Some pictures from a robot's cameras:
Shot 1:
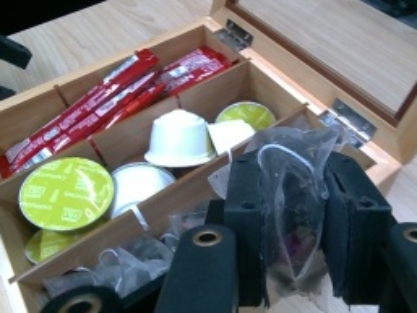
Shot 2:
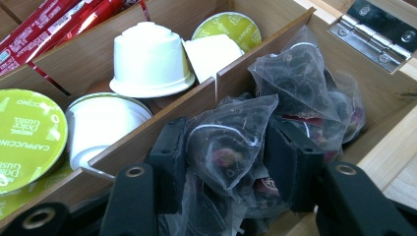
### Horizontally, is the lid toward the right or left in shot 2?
Left.

